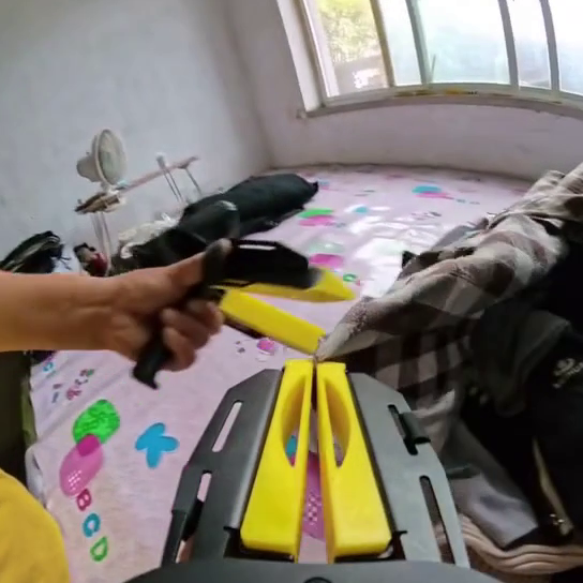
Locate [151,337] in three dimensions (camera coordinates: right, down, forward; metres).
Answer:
(-0.110, 0.032, 0.218)

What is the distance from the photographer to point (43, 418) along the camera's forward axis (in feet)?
1.744

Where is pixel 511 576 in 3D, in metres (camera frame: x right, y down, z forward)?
(0.174, 0.210, 0.118)

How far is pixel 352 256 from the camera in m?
0.783

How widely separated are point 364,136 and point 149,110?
4.723ft

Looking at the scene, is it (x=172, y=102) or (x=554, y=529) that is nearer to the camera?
(x=554, y=529)

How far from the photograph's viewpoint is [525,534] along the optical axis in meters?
0.129

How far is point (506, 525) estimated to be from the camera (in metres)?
0.141

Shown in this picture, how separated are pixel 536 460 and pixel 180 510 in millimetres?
279

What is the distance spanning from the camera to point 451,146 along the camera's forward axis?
137.9 centimetres

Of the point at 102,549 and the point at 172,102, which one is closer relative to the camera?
the point at 102,549

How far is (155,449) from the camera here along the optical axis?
1.306 feet

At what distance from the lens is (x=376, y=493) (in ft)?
0.191

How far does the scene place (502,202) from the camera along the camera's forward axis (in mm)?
924

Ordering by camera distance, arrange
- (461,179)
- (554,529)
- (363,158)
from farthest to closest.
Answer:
(363,158) > (461,179) > (554,529)

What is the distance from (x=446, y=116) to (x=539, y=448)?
1.660 m

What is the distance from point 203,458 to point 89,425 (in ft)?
1.941

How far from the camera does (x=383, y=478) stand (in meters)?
0.062

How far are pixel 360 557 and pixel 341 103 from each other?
2.247m

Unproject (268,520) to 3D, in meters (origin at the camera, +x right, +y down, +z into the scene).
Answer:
(-0.006, 0.050, 0.053)

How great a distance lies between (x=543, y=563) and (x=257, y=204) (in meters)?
1.204

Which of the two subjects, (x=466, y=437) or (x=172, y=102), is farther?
(x=172, y=102)

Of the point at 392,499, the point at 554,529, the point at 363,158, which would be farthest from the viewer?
the point at 363,158
